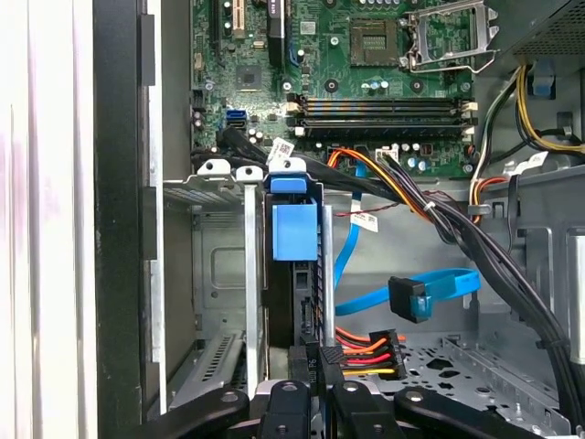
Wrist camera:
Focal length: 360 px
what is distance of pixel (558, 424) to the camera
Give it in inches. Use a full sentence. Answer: Looking through the camera, pixel (558, 424) is about 7.2 inches away.
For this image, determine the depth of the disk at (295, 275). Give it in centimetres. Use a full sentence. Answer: The z-distance from the camera to the disk at (295, 275) is 17.4 centimetres.
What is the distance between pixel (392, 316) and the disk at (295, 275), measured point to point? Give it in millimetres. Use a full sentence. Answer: The vector from pixel (392, 316) to the disk at (295, 275) has a length of 189 millimetres.
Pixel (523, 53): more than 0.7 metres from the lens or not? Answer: No
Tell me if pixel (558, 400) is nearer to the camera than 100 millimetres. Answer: No
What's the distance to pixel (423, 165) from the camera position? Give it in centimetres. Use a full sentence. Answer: The camera is separated from pixel (423, 165) by 30.8 centimetres.
